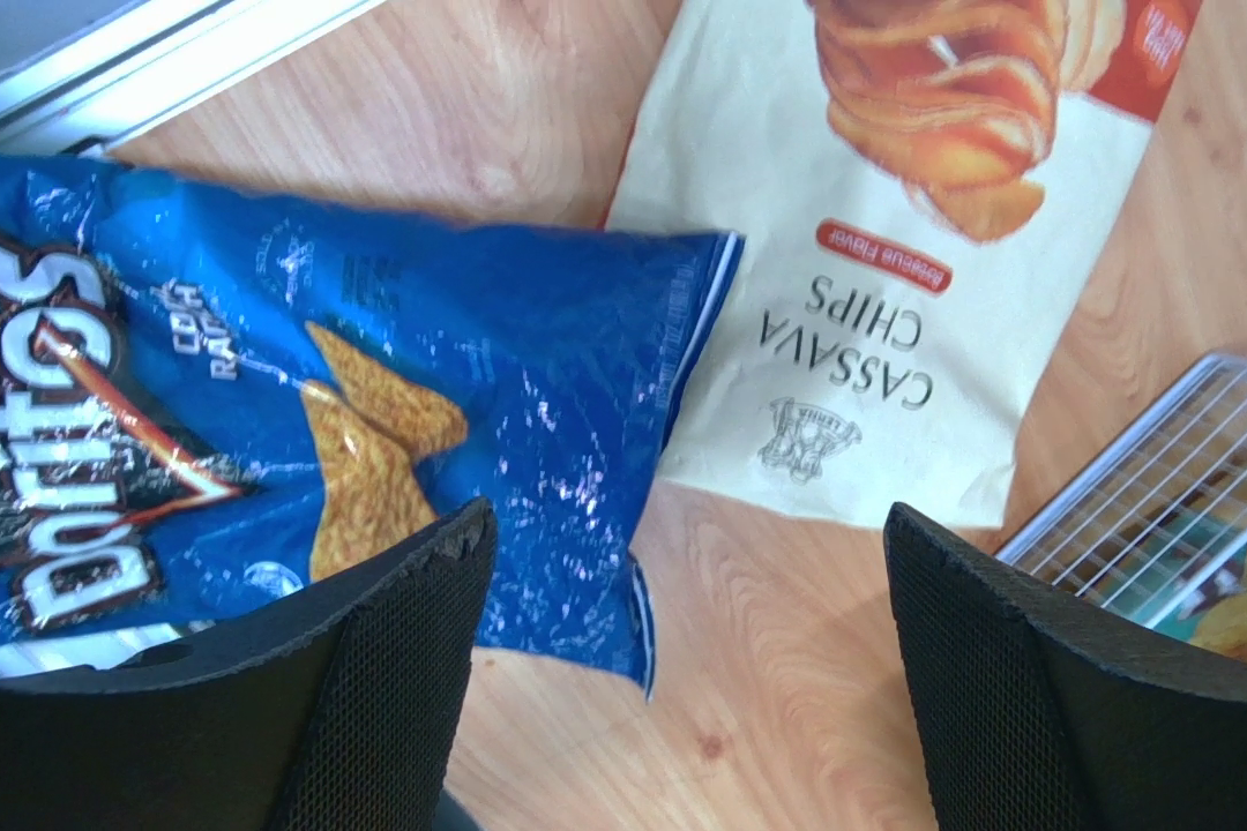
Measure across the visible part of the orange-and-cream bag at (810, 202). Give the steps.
Real span ~ 16.3 cm
Endpoints: (629, 147), (1083, 285)
Apparent span = sqrt((1083 - 629)**2 + (285 - 147)**2) = 475 px
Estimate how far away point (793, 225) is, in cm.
23.4
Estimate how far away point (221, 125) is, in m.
0.251
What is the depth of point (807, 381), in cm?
23.7
